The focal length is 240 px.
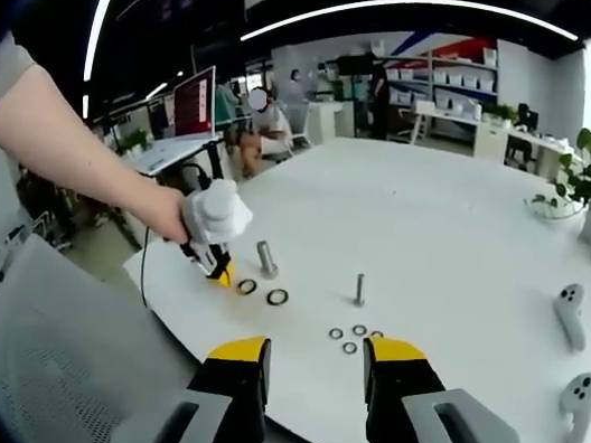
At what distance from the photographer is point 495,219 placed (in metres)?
0.441

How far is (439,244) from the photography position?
0.404 m

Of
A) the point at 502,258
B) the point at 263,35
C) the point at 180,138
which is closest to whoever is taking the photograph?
the point at 502,258

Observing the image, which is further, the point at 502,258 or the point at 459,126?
the point at 459,126

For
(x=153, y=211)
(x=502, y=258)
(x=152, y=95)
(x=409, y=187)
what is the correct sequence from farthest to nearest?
1. (x=152, y=95)
2. (x=409, y=187)
3. (x=502, y=258)
4. (x=153, y=211)

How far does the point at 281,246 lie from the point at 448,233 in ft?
1.160

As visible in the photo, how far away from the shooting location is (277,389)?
227 mm

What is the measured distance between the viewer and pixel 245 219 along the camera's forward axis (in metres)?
0.295

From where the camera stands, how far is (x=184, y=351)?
0.934ft

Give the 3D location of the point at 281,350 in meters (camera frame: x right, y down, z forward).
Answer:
(-0.020, 0.167, 0.275)

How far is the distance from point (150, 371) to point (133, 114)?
5828mm

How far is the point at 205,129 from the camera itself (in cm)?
71.2

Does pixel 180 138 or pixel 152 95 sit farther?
pixel 152 95

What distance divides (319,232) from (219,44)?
4.926m

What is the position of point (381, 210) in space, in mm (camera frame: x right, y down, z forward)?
(202, -27, 535)

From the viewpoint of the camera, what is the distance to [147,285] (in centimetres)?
41.3

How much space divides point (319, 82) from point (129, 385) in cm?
554.7

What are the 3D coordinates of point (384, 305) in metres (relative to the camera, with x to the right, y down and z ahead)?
(0.129, 0.122, 0.311)

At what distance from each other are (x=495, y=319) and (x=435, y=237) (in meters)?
0.217

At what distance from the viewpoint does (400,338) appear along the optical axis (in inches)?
10.26

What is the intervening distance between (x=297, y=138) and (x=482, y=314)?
9.316 ft

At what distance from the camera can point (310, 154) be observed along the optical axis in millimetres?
1000

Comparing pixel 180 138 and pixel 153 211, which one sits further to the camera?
pixel 180 138
